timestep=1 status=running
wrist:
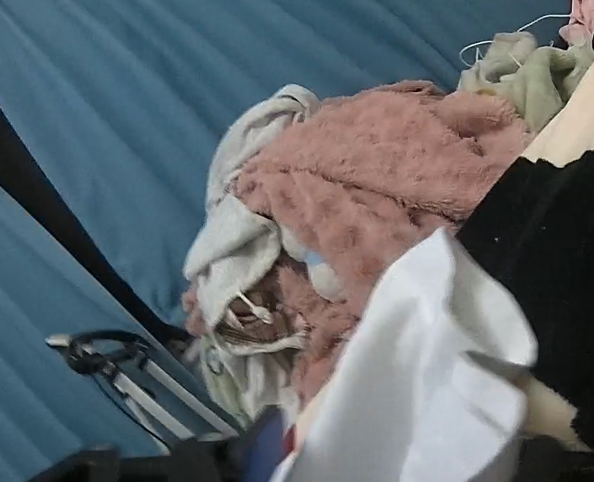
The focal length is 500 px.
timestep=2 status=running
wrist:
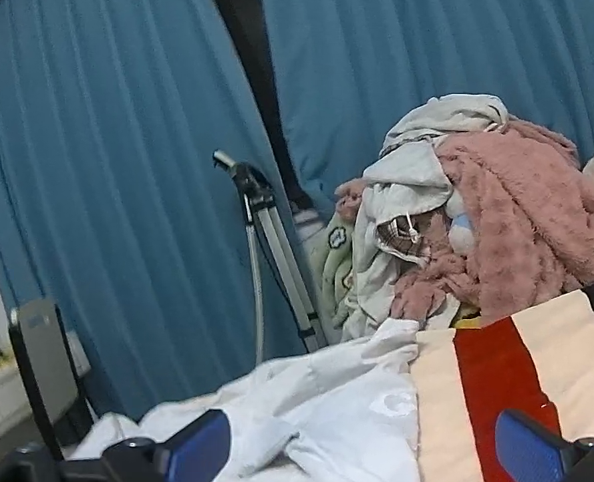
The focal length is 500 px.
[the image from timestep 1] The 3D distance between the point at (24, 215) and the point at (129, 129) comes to 0.5 m.
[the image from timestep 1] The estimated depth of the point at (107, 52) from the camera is 1.4 m.
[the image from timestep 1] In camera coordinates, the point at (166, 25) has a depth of 1.3 m.
